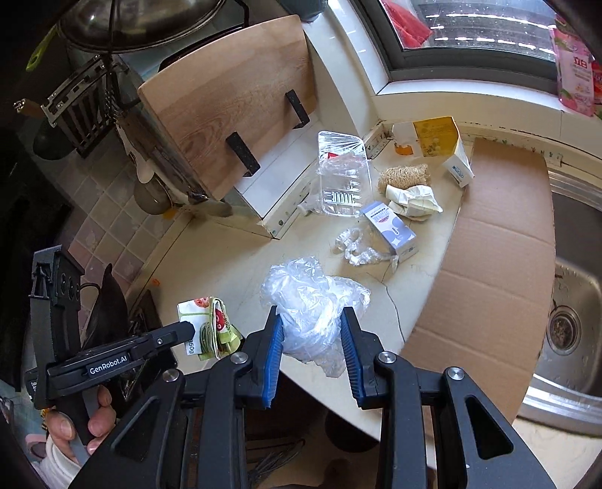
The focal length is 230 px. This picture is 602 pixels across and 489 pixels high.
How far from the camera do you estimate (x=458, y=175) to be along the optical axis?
1.033ft

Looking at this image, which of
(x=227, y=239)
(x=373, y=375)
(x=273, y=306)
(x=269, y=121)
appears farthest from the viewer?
(x=227, y=239)

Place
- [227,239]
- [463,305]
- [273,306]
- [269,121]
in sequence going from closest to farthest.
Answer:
[273,306], [463,305], [269,121], [227,239]

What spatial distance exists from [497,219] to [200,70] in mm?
510

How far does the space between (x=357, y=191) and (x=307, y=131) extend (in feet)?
0.70

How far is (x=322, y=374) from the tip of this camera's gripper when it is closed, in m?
0.20

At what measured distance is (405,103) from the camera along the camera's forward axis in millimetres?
433

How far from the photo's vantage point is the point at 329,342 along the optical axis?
0.374 feet

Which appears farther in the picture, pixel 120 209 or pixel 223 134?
pixel 120 209

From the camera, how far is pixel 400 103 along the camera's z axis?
1.445 feet

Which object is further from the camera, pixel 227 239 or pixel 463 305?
pixel 227 239

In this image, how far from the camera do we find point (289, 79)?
36.4cm

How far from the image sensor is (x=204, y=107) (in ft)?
0.92

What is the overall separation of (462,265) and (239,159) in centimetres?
39.2

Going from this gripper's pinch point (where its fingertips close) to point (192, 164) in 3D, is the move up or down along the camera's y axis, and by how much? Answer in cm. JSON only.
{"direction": "up", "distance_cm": 18.1}

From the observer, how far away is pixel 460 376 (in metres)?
0.06

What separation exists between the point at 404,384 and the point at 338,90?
0.53 metres

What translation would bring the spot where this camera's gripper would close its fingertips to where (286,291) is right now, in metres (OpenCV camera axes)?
(-0.012, -0.017, -0.001)

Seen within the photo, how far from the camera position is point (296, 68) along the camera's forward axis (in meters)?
0.36

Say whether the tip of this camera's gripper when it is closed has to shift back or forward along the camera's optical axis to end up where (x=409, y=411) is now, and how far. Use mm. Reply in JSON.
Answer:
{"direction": "back", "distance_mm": 79}

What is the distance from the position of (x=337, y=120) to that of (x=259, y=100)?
20.4 cm

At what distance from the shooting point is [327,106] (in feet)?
1.48

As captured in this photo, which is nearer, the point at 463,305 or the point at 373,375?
the point at 373,375

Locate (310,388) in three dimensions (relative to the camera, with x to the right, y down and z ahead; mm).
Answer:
(5, 181, 284)

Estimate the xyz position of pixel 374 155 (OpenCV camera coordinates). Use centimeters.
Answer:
(16.3, -24.2, 50.7)

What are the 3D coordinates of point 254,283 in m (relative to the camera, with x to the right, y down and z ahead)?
(-0.103, 0.053, 0.454)

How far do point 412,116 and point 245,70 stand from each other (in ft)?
1.29
